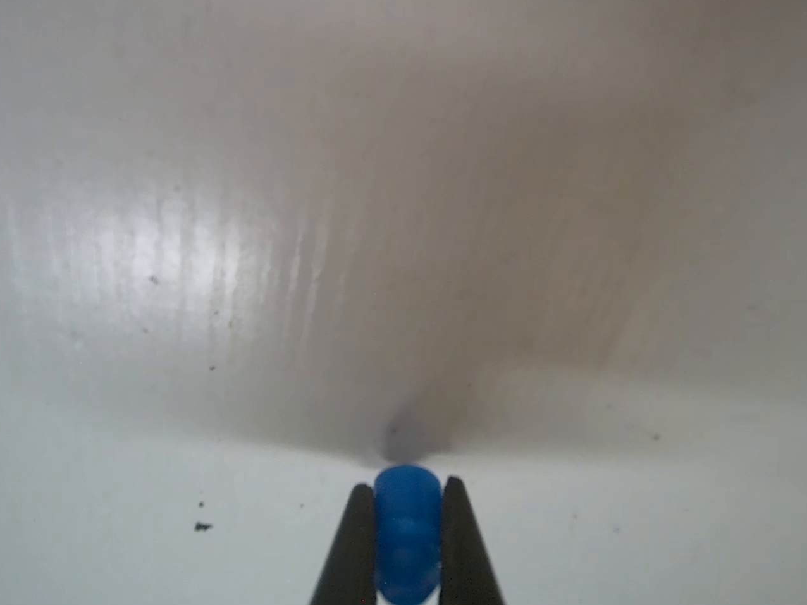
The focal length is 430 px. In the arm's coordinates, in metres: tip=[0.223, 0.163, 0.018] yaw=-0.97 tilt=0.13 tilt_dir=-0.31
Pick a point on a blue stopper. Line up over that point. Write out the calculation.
Blue stopper: pixel (407, 547)
Going straight down, the gripper lands at: (398, 509)
Error right in the image: about 0.000 m
Error up in the image: about 0.004 m
Image right, in the arm's axes = (cos(yaw), sin(yaw)) = (cos(-0.97), sin(-0.97)) = (0.565, -0.825)
Image up, in the arm's axes = (-sin(yaw), cos(yaw)) = (0.825, 0.565)
Move = error right * image right + error up * image up = 0.000 * (0.565, -0.825) + 0.004 * (0.825, 0.565) = (0.003, 0.002) m
Target = tip + move = (0.223, 0.163) + (0.003, 0.002) = (0.226, 0.165) m
Distance to move = sqrt(0.003^2 + 0.002^2) = 0.004 m
Lined up to begin with (within 0.02 m)? 0.004 < 0.02, so yes
